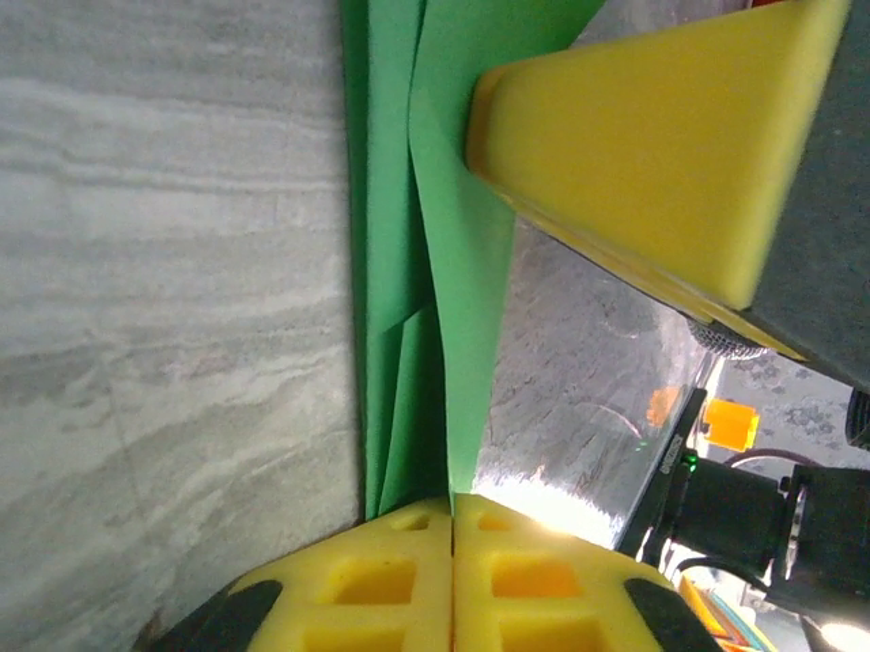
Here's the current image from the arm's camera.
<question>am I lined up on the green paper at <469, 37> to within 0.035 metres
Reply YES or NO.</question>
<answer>NO</answer>
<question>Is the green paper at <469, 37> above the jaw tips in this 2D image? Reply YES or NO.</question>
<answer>YES.</answer>
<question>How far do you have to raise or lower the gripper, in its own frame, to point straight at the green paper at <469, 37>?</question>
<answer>Go 76 millimetres up.</answer>
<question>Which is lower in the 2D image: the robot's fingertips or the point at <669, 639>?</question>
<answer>In the 2D image, the point at <669, 639> appears lower than the robot's fingertips.</answer>
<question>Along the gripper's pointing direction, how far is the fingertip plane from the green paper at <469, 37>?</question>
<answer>Something like 14 millimetres.</answer>
